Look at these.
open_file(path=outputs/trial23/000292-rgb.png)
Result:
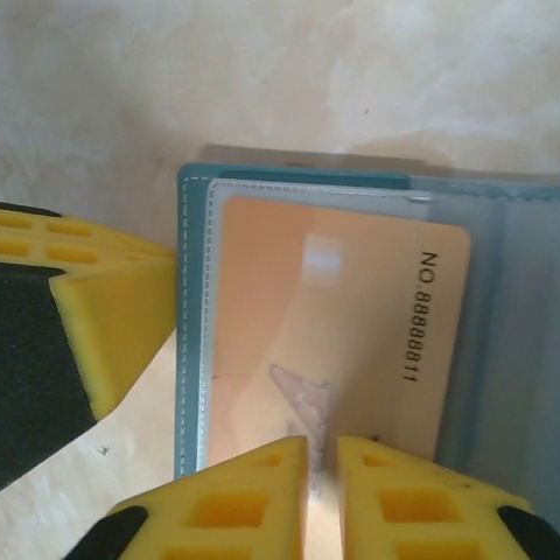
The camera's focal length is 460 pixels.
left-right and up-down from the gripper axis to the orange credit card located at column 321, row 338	0.0 inches left; 0.9 inches up.
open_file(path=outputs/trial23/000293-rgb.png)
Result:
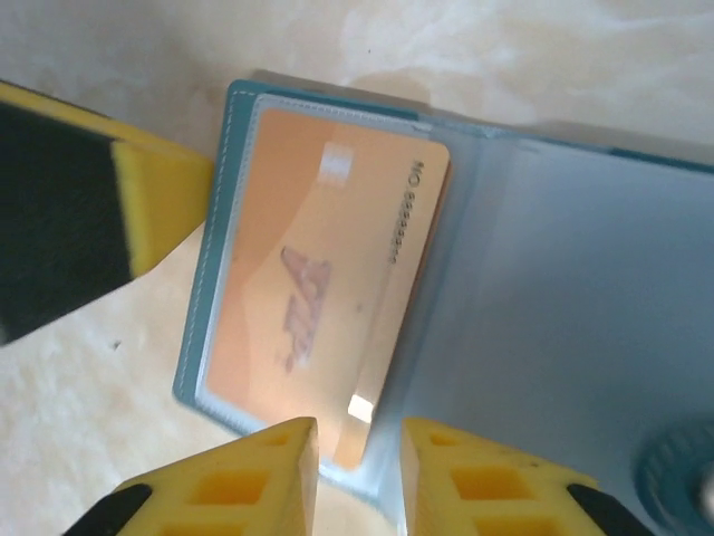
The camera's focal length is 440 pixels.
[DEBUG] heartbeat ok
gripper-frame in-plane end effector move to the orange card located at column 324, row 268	0.4 inches left; 0.9 inches up.
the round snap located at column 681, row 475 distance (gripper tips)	2.4 inches.
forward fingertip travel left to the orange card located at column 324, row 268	1.4 inches.
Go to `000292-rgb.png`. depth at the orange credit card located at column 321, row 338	3.7 inches.
